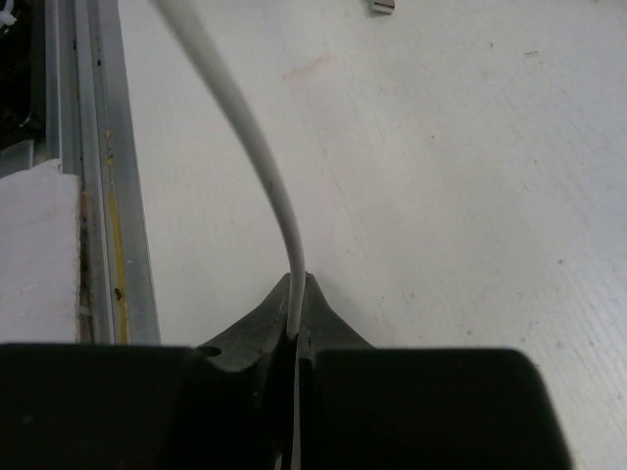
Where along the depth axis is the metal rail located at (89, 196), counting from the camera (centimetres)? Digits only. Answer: 20.8
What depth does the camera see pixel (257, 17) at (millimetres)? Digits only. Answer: 226
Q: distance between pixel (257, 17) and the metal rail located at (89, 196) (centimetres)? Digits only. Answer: 14.2
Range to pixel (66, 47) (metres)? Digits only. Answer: 0.266
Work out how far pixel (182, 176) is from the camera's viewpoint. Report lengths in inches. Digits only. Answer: 7.5
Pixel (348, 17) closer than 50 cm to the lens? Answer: yes
